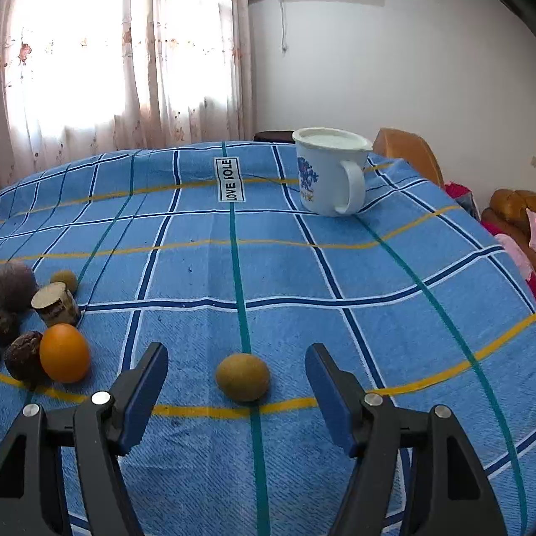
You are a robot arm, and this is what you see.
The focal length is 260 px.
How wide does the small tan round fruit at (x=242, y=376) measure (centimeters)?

2.8

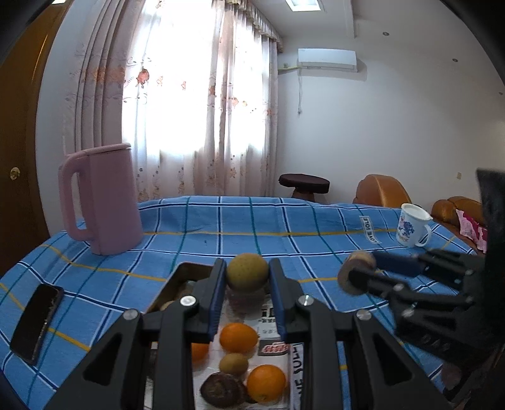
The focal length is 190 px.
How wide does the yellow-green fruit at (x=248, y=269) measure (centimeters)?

2.4

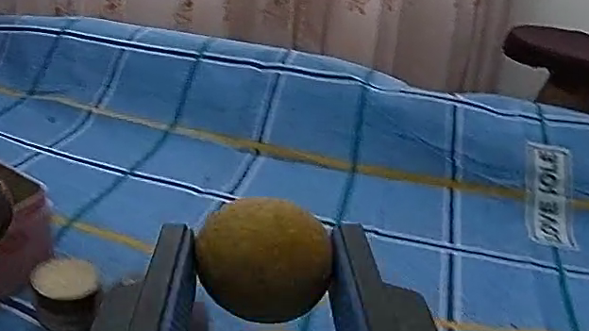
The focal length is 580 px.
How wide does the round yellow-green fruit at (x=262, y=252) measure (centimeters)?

2.6

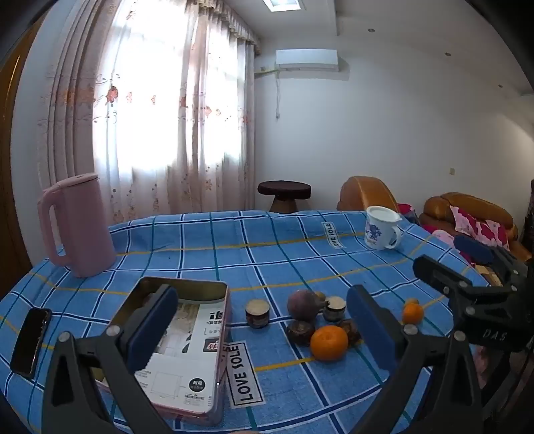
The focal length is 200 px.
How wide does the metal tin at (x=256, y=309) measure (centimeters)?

3.2

